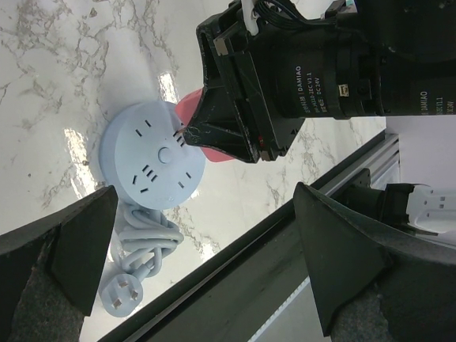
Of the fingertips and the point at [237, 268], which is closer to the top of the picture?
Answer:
the fingertips
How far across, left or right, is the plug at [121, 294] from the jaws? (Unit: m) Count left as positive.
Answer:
0.076
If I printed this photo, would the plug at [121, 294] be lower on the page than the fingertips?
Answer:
yes
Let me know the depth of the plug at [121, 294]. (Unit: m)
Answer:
0.277
